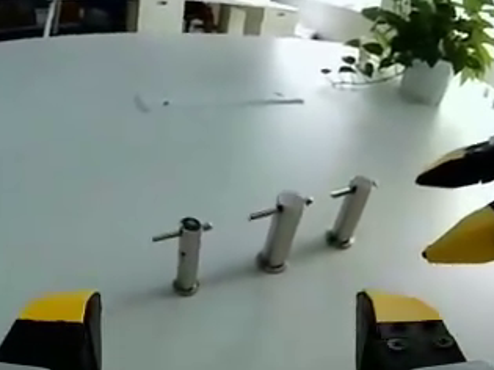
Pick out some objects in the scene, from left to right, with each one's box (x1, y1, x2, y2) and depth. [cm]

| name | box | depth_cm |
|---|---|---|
| silver metal cylinder | [251, 191, 312, 274] | 21.8 |
| silver metal cylinder | [326, 176, 375, 249] | 25.6 |

